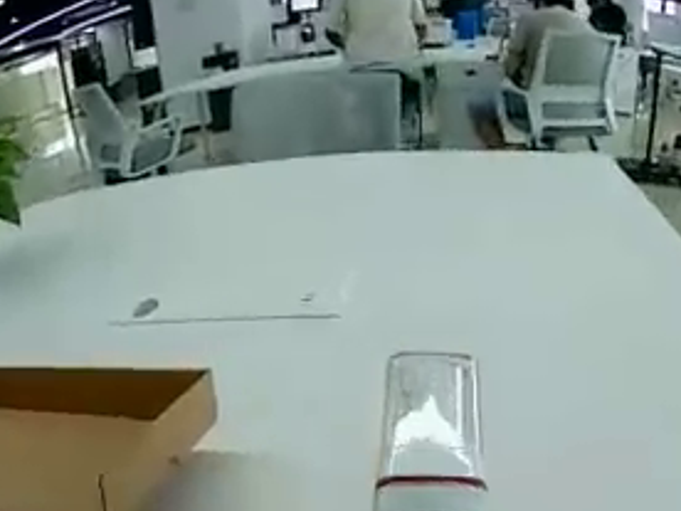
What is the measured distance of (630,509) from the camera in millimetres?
259

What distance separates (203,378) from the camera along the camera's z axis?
1.037 ft

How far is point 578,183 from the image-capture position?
723mm

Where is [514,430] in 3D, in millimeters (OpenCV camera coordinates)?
(121, 120, 334)

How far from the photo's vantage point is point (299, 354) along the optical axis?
1.457 ft

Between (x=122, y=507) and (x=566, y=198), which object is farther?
(x=566, y=198)

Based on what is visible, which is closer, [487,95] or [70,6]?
[487,95]

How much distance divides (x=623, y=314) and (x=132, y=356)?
47.3 centimetres

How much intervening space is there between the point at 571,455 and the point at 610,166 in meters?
0.63

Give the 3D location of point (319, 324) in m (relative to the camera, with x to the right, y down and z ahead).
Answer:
(-0.019, 0.063, 0.481)

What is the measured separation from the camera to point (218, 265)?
61.8cm

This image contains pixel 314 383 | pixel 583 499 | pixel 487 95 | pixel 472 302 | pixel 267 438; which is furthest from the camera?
pixel 487 95

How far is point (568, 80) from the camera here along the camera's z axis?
219.5 cm

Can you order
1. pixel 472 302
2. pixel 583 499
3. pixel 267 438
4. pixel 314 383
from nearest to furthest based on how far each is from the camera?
pixel 583 499
pixel 267 438
pixel 314 383
pixel 472 302

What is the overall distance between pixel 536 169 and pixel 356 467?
0.62 metres

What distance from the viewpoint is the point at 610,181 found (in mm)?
729

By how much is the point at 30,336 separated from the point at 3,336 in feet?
0.20

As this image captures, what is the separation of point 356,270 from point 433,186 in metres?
0.25

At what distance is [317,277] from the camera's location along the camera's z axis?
0.56 metres

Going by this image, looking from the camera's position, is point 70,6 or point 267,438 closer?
point 267,438

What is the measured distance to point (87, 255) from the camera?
0.73 m

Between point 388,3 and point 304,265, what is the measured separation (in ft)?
7.03

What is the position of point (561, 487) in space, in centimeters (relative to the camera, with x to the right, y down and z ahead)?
(13.9, 14.3, 28.4)
